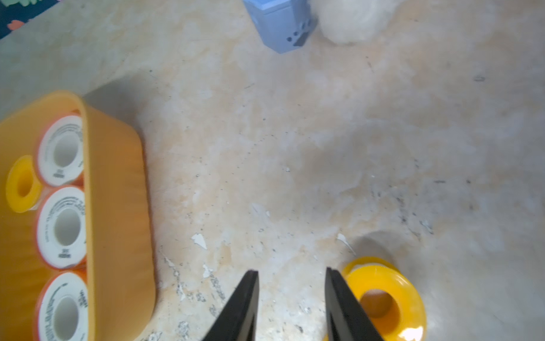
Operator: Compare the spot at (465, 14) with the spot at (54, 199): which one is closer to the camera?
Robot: The spot at (465, 14)
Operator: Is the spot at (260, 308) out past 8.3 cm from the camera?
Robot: Yes
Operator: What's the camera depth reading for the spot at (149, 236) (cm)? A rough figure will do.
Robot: Approximately 22 cm
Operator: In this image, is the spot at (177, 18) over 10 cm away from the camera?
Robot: Yes
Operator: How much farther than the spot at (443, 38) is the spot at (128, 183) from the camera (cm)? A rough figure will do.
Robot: Approximately 4 cm
